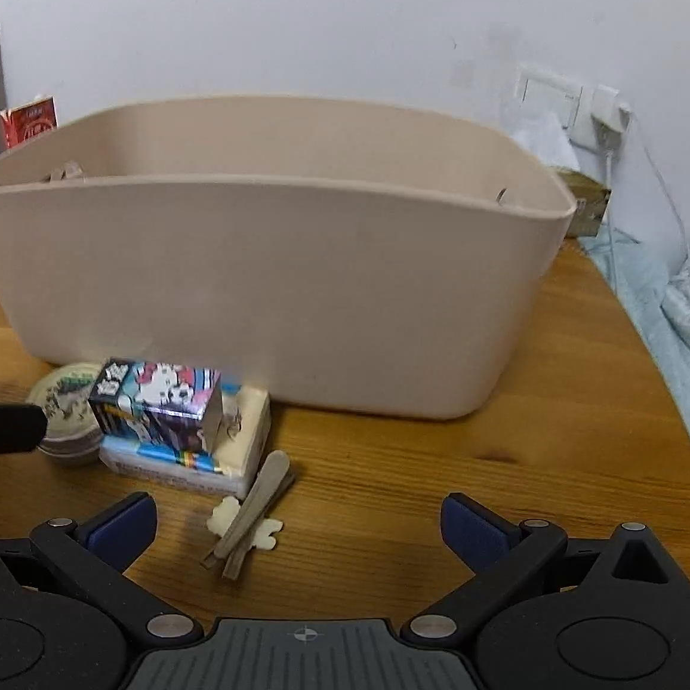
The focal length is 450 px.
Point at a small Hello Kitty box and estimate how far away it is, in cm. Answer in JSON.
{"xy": [157, 403], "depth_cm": 15.9}
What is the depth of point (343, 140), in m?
0.284
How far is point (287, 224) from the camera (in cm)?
13.5
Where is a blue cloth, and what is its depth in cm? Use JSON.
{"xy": [638, 292], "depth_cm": 43.4}
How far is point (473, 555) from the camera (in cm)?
10.8
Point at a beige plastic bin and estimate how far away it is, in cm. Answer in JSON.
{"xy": [346, 255], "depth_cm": 14.1}
